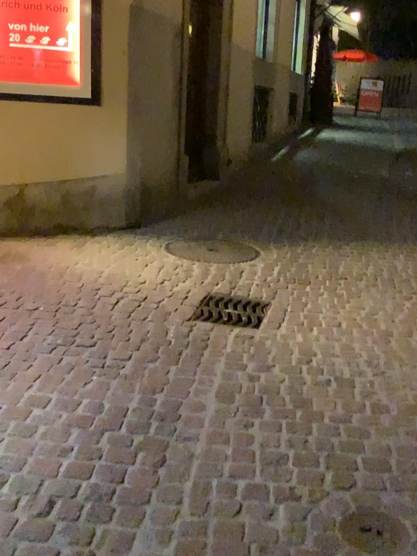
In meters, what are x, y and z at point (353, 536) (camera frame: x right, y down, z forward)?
(0.42, 0.75, 2.05)

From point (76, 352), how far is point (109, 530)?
4.26ft

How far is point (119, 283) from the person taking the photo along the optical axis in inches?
170

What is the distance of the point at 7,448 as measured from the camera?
2.42m

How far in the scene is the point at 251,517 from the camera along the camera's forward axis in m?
2.14

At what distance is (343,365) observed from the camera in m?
3.25

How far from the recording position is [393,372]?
318 cm

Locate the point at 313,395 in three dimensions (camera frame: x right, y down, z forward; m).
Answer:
(0.44, 0.49, 2.94)

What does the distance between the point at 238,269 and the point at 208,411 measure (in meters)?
2.03

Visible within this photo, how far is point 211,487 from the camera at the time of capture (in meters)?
2.28

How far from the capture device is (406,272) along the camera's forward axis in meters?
4.74

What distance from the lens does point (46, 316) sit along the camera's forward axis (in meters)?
3.69

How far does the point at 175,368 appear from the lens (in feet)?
10.4

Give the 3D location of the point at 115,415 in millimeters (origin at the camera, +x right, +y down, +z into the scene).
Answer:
(-347, 516, 2702)
